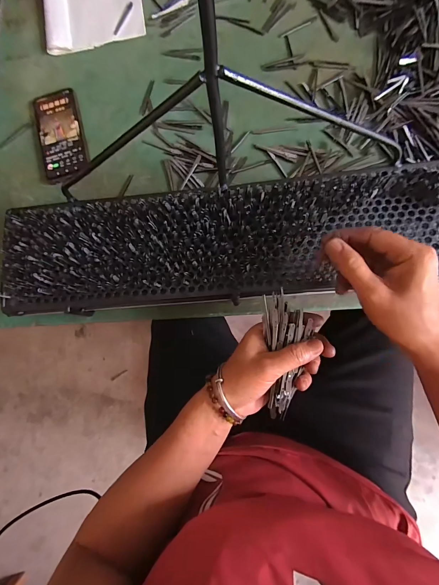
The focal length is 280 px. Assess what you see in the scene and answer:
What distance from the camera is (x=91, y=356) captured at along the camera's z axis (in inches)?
40.85

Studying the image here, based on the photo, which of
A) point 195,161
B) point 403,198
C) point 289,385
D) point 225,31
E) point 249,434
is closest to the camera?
point 289,385

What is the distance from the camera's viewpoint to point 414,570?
19.8cm

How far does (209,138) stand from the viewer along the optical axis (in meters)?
0.439

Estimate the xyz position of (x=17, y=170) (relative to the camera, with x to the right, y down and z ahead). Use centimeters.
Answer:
(-34.0, -20.6, 46.3)

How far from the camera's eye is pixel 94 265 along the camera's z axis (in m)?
0.336

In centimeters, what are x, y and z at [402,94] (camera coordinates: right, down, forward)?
(27.1, -29.5, 40.8)

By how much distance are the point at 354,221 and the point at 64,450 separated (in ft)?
3.993

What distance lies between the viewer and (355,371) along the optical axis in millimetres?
423

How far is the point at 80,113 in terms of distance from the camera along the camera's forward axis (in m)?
0.465

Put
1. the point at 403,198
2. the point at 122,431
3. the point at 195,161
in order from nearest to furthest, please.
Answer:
the point at 403,198 < the point at 195,161 < the point at 122,431

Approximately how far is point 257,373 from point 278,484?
0.138 m

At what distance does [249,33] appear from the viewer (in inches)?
18.29

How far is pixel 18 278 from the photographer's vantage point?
34.4 cm

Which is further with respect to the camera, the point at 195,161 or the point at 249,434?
the point at 195,161

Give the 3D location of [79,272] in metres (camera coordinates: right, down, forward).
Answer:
(-0.171, -0.024, 0.336)

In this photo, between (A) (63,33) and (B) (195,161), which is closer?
(B) (195,161)

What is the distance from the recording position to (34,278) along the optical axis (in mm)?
342

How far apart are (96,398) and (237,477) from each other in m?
0.857

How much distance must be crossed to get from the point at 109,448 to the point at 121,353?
1.106ft

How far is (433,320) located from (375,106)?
1.183ft

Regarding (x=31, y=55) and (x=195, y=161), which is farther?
(x=31, y=55)

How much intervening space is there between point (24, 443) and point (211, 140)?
122.7 centimetres
